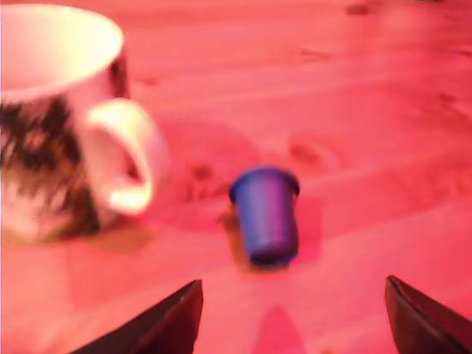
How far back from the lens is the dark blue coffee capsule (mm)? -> It's roughly 175 mm from the lens.
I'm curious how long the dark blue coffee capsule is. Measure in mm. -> It's 47 mm long.
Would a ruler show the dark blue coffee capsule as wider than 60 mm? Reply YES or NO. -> NO
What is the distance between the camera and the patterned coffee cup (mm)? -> Estimated at 144 mm.
